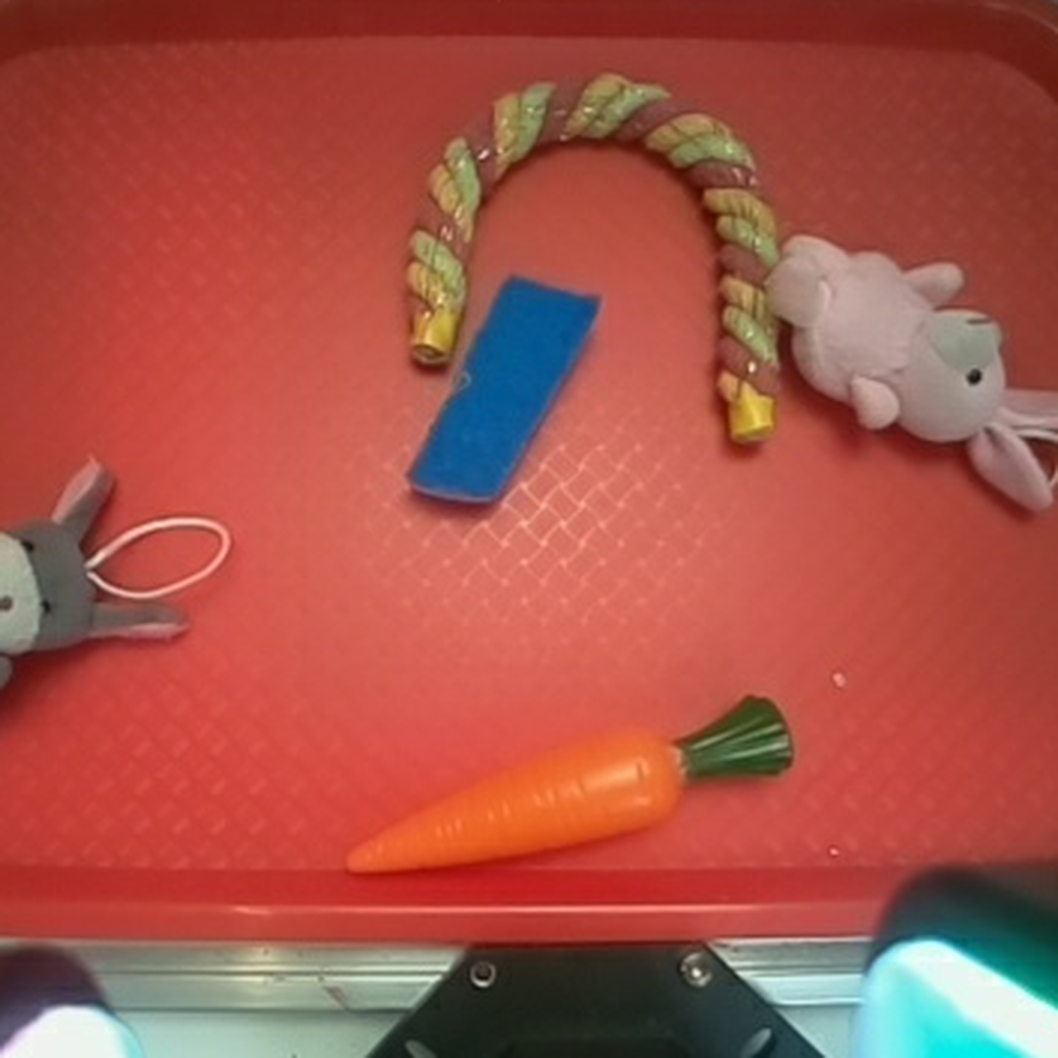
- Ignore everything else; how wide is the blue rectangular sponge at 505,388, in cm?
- About 2.7 centimetres.
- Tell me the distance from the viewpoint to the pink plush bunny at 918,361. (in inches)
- About 10.7 inches.
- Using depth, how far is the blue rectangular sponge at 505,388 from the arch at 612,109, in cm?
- About 10.1 centimetres.
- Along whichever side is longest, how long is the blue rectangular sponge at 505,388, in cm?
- About 6.9 centimetres.
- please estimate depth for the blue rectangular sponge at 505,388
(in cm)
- About 27.8 centimetres.
